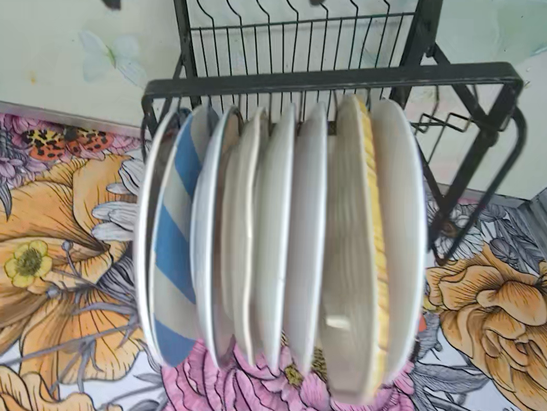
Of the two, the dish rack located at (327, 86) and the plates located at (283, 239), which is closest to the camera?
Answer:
The plates sits closer.
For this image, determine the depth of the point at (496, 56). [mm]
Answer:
That's 518 mm.
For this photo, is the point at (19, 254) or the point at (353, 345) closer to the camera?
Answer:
The point at (353, 345) is closer.
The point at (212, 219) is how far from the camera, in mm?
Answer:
It's 204 mm away.
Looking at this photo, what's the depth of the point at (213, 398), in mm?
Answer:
About 423 mm from the camera.
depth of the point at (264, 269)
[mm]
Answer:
Around 206 mm.
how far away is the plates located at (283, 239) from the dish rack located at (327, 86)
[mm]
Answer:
Approximately 113 mm.
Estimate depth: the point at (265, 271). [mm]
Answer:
Roughly 205 mm from the viewpoint.
